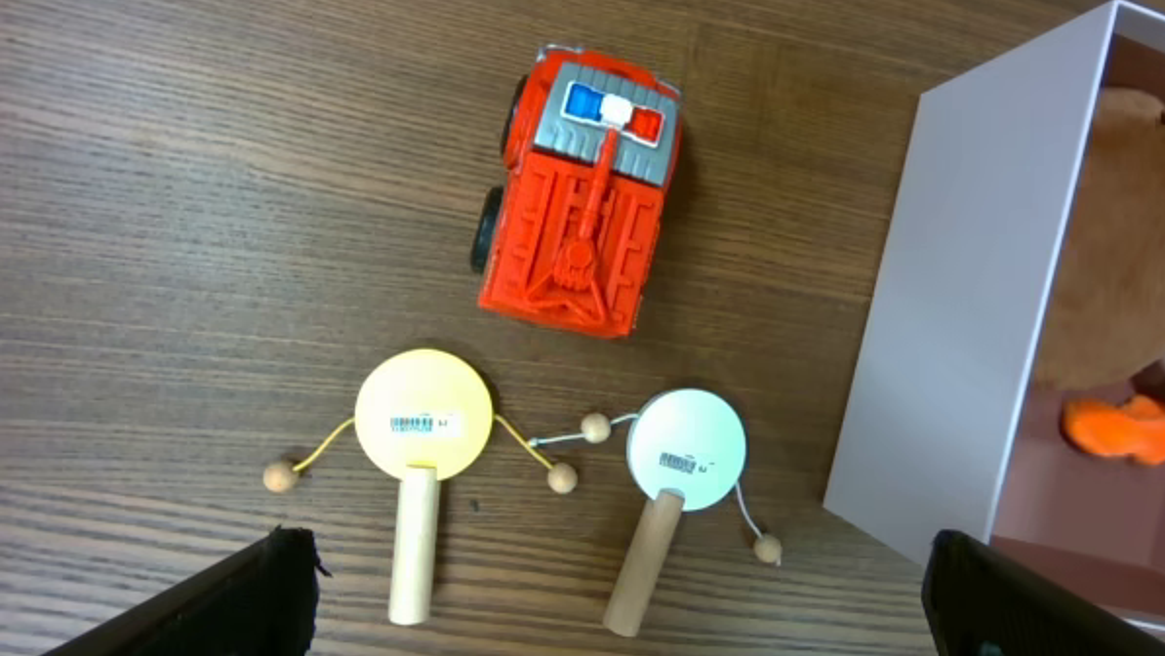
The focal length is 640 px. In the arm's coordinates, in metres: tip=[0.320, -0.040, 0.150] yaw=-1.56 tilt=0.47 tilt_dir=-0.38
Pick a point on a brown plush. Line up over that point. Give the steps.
Brown plush: at (1156, 227)
Spot straight below the gripper: (545, 410)
Error right in the image ≈ 0.200 m
Error up in the image ≈ 0.071 m
Image right, in the arm's axes = (cos(yaw), sin(yaw)) = (cos(-1.56), sin(-1.56)) = (0.011, -1.000)
Image up, in the arm's axes = (-sin(yaw), cos(yaw)) = (1.000, 0.011)
Move = error right × image right + error up × image up = 0.200 × (0.011, -1.000) + 0.071 × (1.000, 0.011) = (0.073, -0.199) m
Target = tip + move = (0.320, -0.040) + (0.073, -0.199) = (0.393, -0.239) m
Length of the move = √(0.073² + (-0.199)²) = 0.212 m
Lined up before moving (within 0.02 m)? 0.212 ≥ 0.02, so no
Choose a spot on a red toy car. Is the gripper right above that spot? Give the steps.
Red toy car: at (592, 131)
Spot straight below the gripper: (545, 410)
Error right in the image ≈ 0.008 m
Error up in the image ≈ 0.092 m
Image right, in the arm's axes = (cos(yaw), sin(yaw)) = (cos(-1.56), sin(-1.56)) = (0.011, -1.000)
Image up, in the arm's axes = (-sin(yaw), cos(yaw)) = (1.000, 0.011)
Move = error right × image right + error up × image up = 0.008 × (0.011, -1.000) + 0.092 × (1.000, 0.011) = (0.092, -0.007) m
Target = tip + move = (0.320, -0.040) + (0.092, -0.007) = (0.412, -0.047) m
Length of the move = √(0.092² + (-0.007)²) = 0.092 m
Lined up (within 0.02 m)? 0.092 ≥ 0.02, so no
